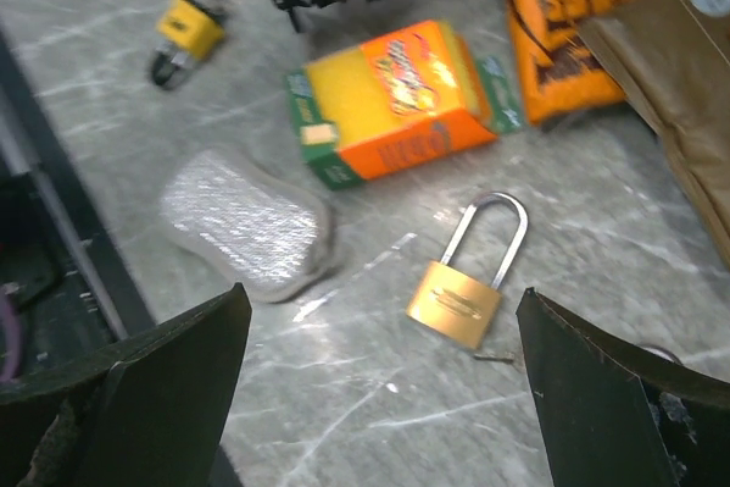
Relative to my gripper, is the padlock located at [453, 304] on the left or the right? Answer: right
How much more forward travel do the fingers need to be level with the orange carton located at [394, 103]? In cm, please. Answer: about 19.7 cm
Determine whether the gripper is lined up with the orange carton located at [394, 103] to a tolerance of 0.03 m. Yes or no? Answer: no
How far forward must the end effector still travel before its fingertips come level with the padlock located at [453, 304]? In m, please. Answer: about 0.105 m
